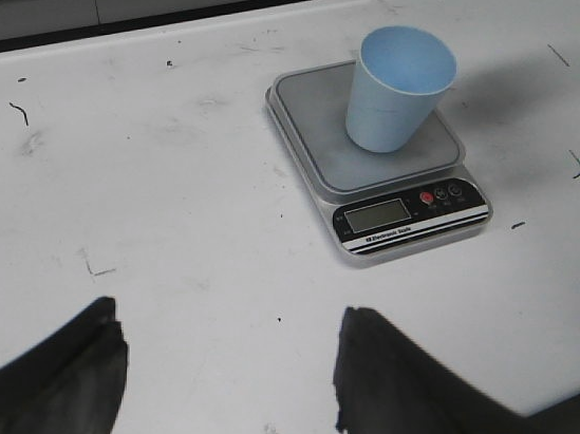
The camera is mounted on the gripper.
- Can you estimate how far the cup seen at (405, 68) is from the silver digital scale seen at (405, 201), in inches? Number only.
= 4.4
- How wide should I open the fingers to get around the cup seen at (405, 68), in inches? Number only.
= 2.8
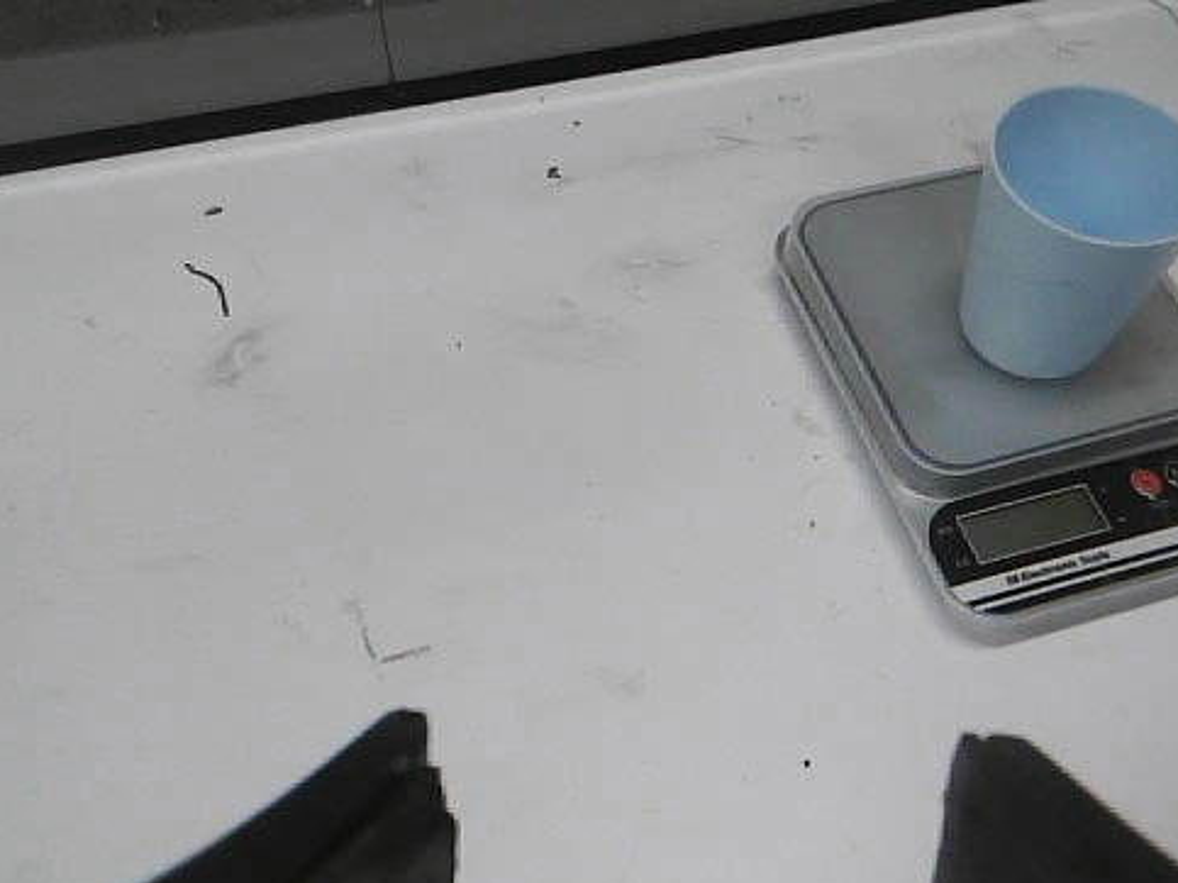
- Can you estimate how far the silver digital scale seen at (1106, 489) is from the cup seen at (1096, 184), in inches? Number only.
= 4.4
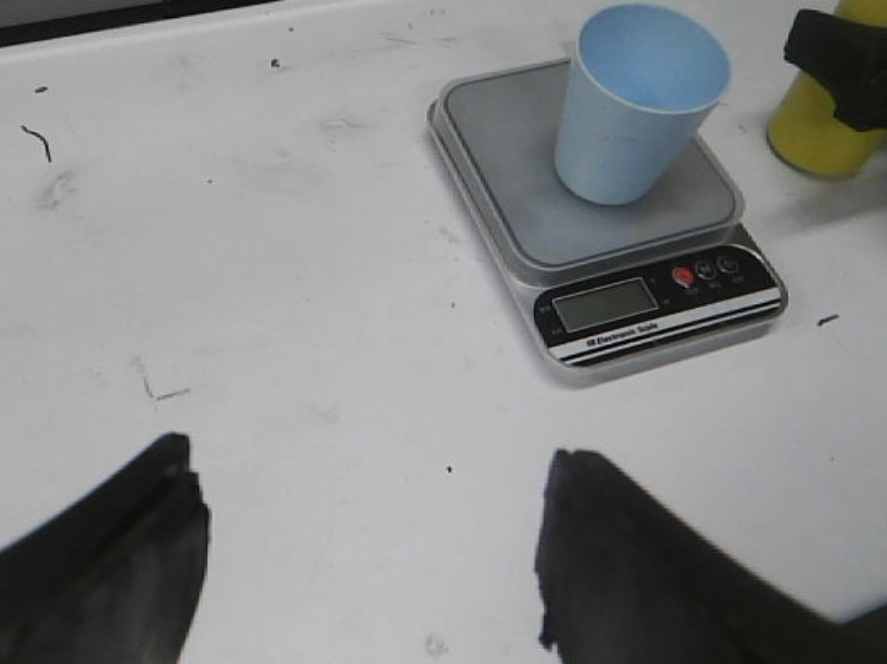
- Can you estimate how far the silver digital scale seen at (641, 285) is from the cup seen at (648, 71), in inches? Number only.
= 4.4
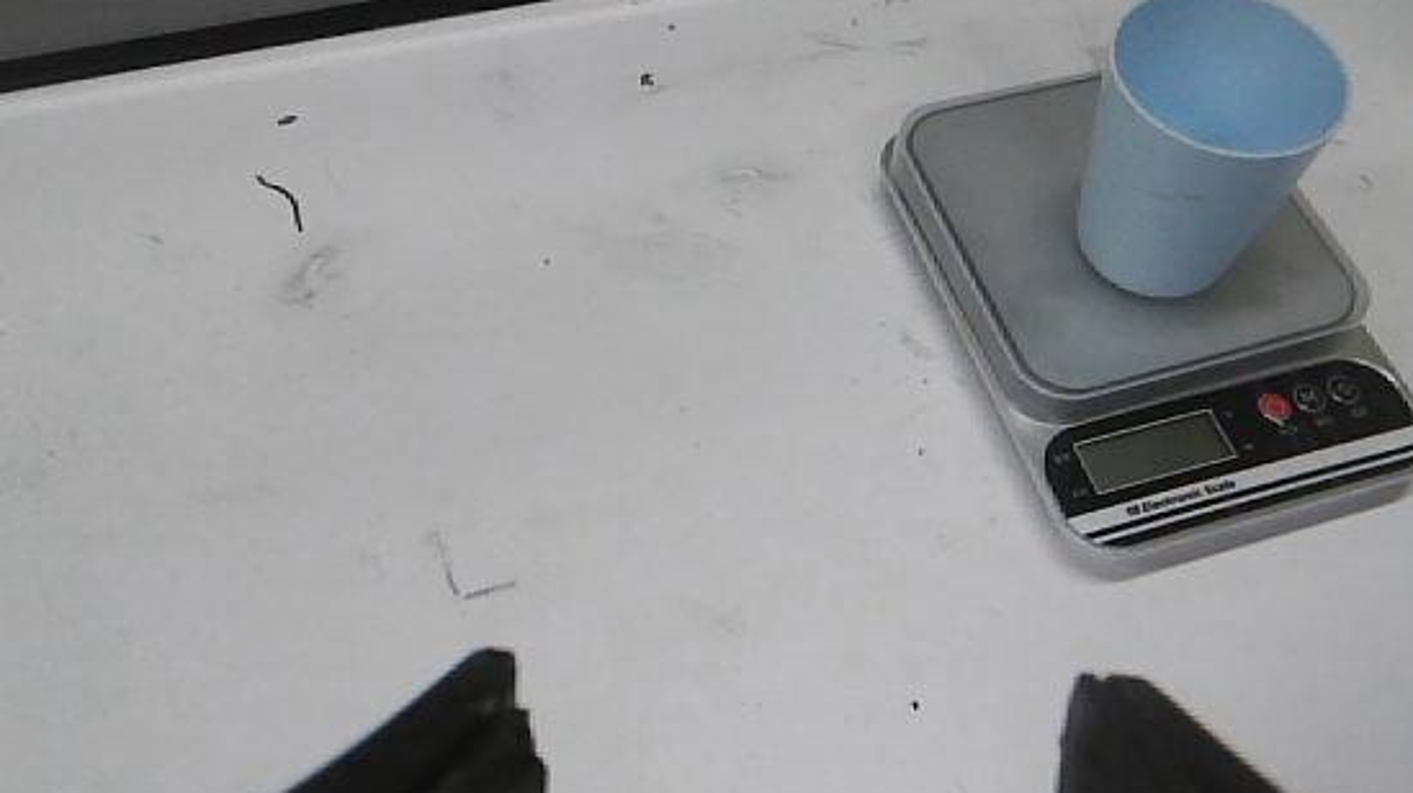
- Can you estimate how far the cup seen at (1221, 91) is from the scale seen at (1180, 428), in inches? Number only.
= 4.6
